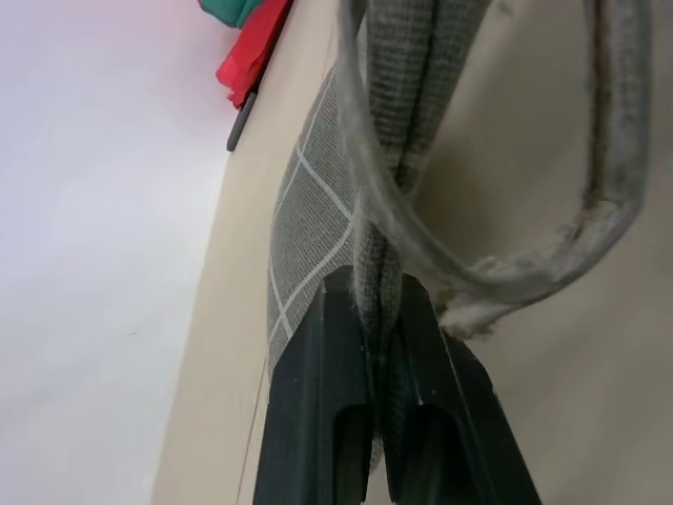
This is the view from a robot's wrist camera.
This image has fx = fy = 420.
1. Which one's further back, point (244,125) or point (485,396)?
point (244,125)
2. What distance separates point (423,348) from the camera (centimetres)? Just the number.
6.3
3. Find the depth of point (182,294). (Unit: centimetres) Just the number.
58.8
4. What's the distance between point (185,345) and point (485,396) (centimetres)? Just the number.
57.5
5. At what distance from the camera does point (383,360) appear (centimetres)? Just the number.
6.7
